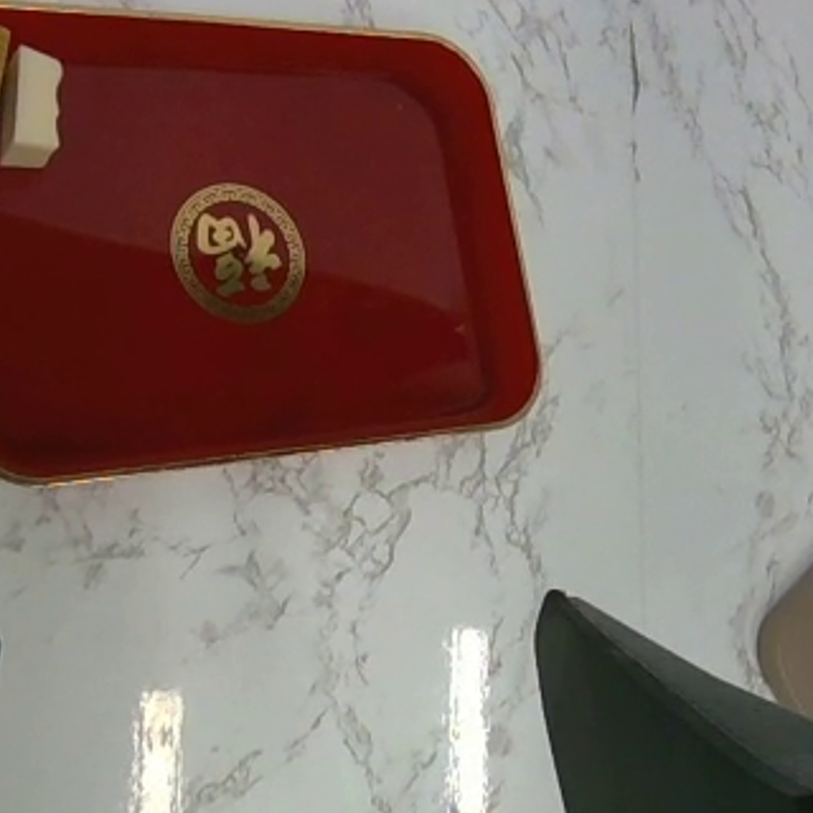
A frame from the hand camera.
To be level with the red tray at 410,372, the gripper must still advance 8.7 in.
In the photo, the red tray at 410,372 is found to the right of the gripper.
